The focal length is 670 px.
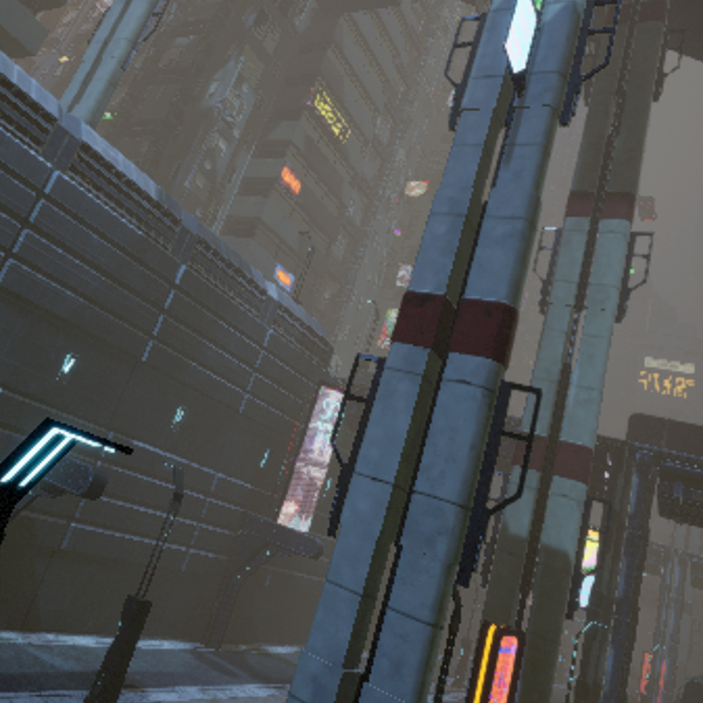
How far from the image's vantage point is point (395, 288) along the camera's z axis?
222ft

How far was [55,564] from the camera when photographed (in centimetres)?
2072

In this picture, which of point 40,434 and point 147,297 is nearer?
point 40,434

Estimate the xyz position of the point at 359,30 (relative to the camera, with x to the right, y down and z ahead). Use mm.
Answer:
(672, -24347, 47496)

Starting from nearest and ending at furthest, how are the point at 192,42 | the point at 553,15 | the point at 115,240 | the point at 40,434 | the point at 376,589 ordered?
the point at 40,434 → the point at 376,589 → the point at 553,15 → the point at 115,240 → the point at 192,42

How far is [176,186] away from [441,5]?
1527 inches

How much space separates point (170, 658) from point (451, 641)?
13129 mm

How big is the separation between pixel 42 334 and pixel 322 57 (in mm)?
33166

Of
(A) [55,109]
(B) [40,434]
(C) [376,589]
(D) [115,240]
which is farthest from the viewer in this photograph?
(D) [115,240]

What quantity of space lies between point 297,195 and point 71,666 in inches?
1246

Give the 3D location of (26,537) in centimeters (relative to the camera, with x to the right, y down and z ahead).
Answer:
(-929, 515, 1934)

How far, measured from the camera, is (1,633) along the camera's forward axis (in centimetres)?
1928

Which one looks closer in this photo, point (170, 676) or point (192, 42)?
point (170, 676)

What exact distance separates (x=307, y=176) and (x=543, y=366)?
27.3 meters

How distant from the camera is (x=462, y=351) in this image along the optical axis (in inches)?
494

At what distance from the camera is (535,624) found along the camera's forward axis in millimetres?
20837

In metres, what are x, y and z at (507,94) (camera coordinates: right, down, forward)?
(3.53, -5.84, 14.71)

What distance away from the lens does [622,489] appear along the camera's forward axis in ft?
99.8

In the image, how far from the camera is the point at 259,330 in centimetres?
2717

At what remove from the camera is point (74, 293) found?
19.2 m

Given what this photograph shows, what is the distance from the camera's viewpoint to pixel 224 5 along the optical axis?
1529 inches

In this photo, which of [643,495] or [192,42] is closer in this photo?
[643,495]

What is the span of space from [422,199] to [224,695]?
5591 centimetres
